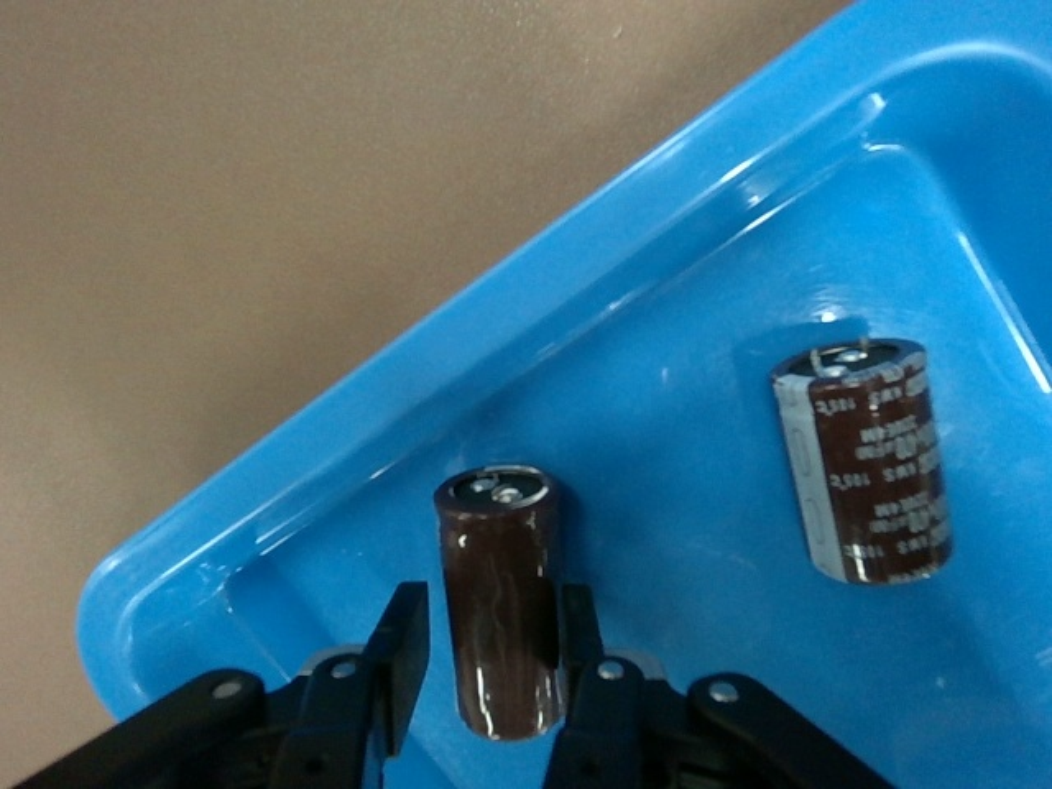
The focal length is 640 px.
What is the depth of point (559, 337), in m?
0.149
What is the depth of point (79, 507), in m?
0.190
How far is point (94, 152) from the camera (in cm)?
16.0
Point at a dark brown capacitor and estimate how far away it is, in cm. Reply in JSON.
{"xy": [498, 510], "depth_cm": 13.7}
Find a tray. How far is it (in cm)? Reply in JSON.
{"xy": [863, 193], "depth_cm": 13.7}
